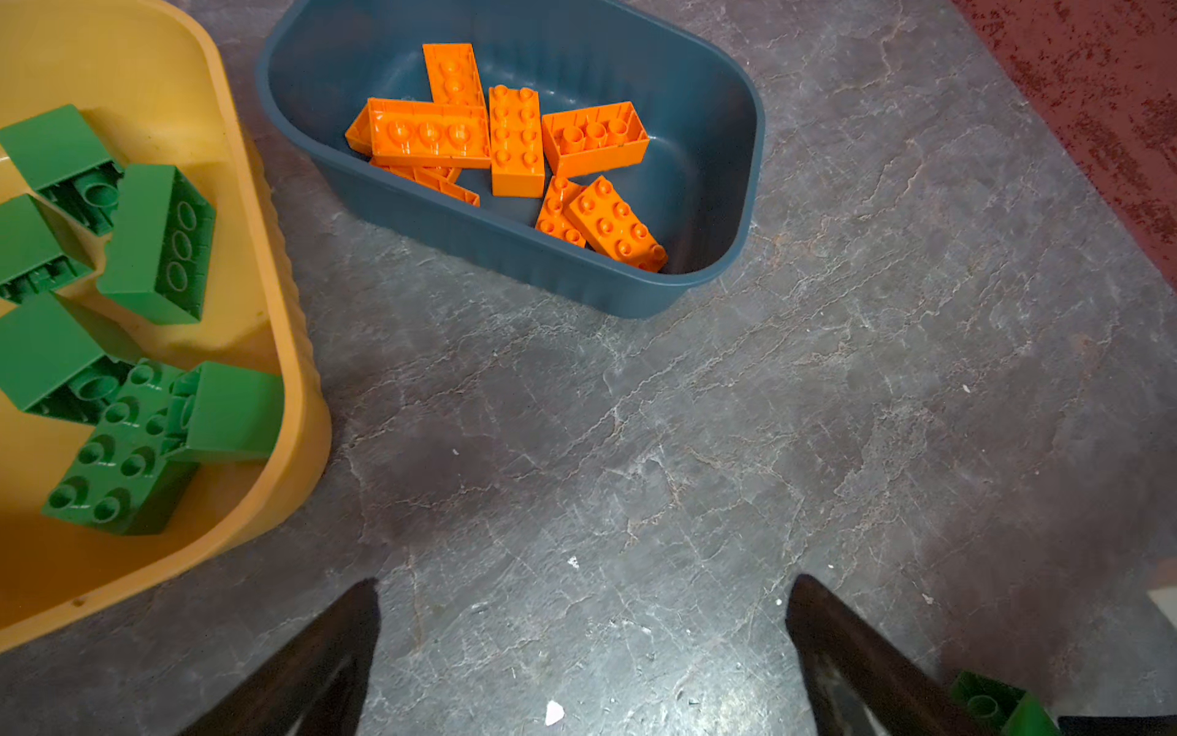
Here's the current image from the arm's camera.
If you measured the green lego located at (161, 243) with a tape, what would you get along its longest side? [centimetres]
It comes to about 7 centimetres.
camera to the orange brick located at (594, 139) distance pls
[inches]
The camera is 10 inches from the orange brick located at (594, 139).
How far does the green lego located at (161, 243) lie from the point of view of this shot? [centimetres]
About 18 centimetres from the camera.
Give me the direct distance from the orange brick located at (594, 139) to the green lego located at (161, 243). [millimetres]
I get 227 millimetres.
